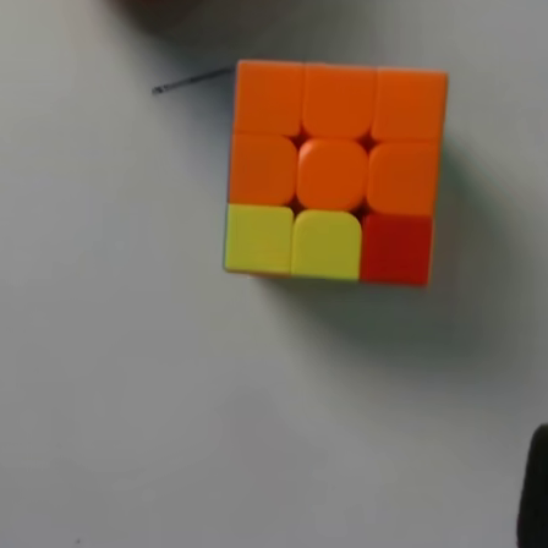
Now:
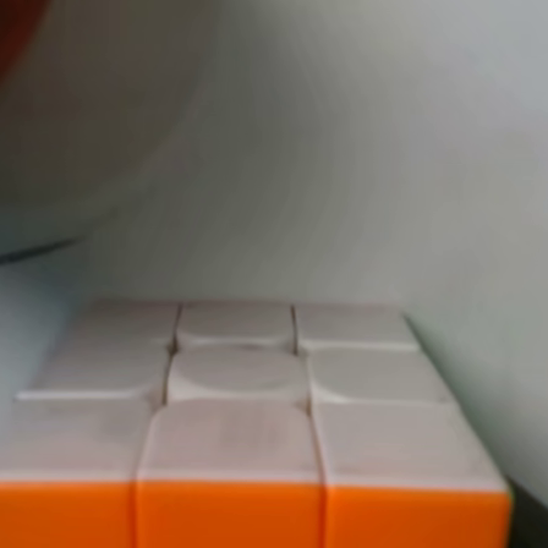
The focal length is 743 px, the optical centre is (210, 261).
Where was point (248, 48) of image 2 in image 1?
out of view
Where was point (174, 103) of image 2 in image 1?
out of view
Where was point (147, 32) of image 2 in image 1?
out of view
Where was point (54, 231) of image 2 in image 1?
[234, 60]
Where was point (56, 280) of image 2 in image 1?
[233, 88]
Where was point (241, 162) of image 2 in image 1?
[335, 19]
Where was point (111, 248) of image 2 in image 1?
hidden
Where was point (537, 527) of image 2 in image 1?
on the gripper
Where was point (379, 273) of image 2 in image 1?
hidden
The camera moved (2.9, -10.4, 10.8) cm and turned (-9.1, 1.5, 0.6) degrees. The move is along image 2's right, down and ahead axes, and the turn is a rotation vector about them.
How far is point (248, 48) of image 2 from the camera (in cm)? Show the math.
Match in image 1: out of view, so can't triangulate
Depth by eye ≈ 12.5 cm
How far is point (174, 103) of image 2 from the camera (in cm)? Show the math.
Match in image 1: out of view, so can't triangulate
Depth by eye ≈ 12.8 cm
